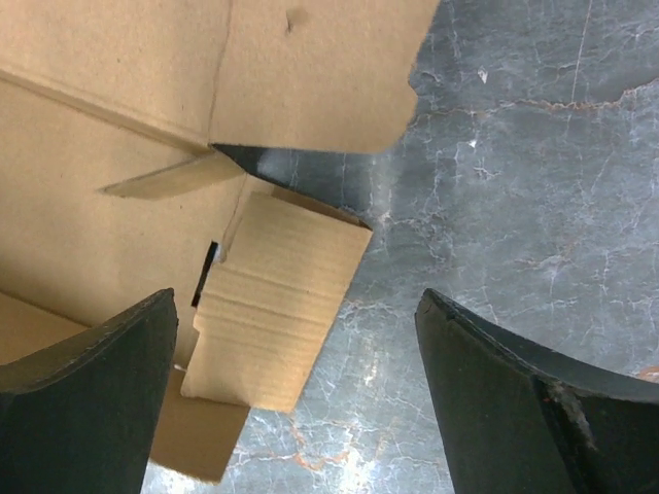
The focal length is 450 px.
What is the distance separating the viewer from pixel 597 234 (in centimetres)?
17.9

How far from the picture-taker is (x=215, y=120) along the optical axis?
0.109 metres

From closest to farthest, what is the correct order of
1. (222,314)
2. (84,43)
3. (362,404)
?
(84,43) < (222,314) < (362,404)

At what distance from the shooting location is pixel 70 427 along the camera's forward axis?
0.256 feet

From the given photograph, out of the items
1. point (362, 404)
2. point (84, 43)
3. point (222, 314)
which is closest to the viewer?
point (84, 43)

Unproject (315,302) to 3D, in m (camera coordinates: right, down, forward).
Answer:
(-0.006, 0.021, 0.168)

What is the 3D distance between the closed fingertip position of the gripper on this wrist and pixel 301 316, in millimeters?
22

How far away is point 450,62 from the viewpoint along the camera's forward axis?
16.5 centimetres

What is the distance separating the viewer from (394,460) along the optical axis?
20.6 centimetres

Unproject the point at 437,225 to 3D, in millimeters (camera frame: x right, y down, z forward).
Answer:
(42, -8, 179)

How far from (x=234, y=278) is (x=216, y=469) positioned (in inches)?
2.59

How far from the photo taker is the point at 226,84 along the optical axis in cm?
10.5

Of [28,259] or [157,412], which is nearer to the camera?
[157,412]

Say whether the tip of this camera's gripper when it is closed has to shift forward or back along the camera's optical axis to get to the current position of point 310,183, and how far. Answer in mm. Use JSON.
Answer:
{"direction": "forward", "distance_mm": 27}

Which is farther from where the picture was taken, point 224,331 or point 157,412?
point 224,331

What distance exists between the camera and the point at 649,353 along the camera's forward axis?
7.52 inches

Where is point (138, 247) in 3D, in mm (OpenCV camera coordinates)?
(-78, 0, 176)

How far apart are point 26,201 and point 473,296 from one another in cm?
18.7

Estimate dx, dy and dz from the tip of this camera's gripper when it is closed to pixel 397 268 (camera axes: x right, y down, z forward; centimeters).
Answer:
(3.9, -0.9, 3.5)

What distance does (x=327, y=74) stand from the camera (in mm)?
99

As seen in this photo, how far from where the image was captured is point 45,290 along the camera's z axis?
0.182 meters

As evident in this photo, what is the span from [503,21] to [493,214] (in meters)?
0.069

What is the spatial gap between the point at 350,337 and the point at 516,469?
111 mm

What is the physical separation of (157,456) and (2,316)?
0.088 m

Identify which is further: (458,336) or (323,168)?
(323,168)

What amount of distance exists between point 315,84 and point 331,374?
0.437ft

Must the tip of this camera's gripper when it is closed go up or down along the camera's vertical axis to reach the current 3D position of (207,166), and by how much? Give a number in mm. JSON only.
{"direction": "up", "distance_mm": 47}
